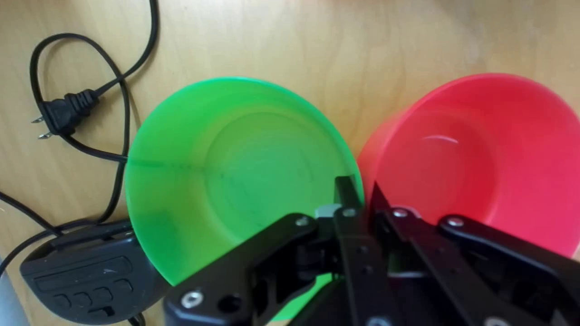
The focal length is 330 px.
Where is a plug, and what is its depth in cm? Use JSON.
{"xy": [65, 111], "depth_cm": 22.4}
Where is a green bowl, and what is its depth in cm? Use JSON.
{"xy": [240, 155], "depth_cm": 20.4}
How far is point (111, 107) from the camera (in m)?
0.234
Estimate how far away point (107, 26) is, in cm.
22.5
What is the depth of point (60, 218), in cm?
26.2
